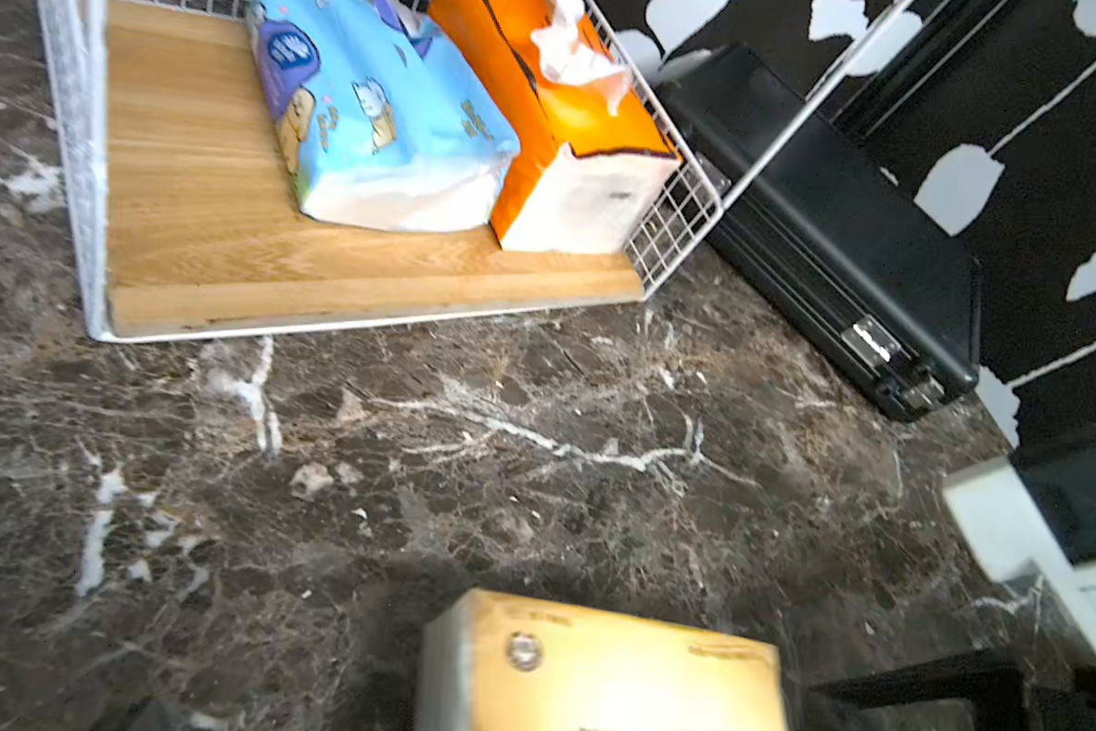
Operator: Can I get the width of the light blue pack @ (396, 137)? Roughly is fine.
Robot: 0.13 metres
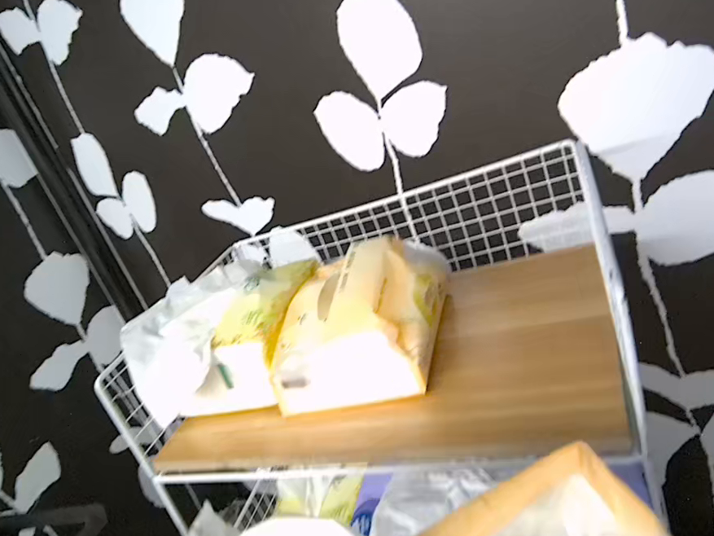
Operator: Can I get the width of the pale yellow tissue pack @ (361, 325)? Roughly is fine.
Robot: 0.09 metres
